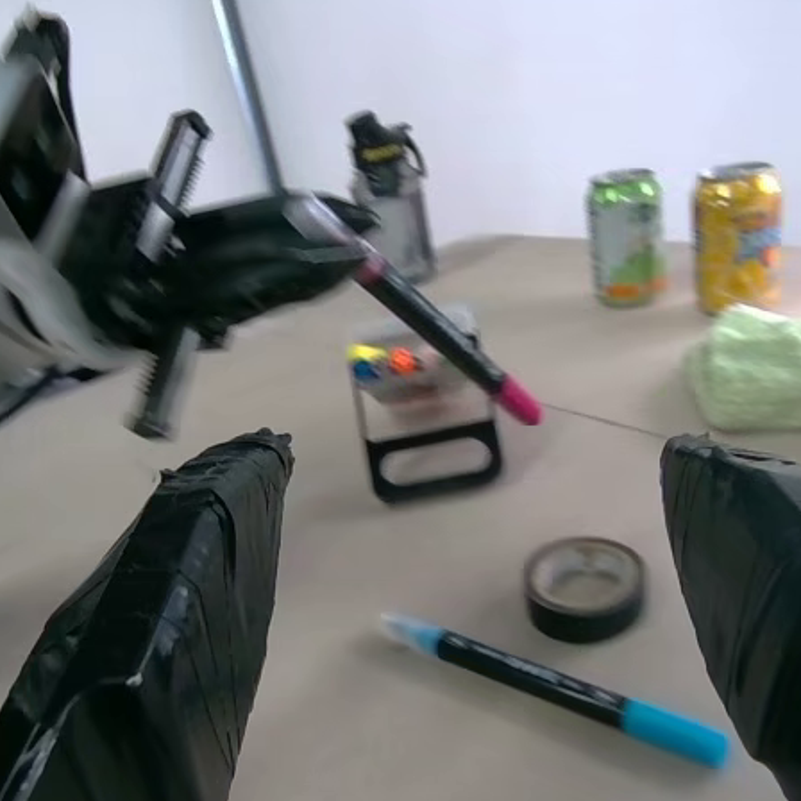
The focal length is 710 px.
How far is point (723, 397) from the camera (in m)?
0.395
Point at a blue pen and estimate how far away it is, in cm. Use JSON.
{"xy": [642, 719], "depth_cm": 23.6}
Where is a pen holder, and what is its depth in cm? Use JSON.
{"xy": [419, 406], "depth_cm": 39.3}
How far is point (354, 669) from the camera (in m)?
0.298
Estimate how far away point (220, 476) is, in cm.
7.9
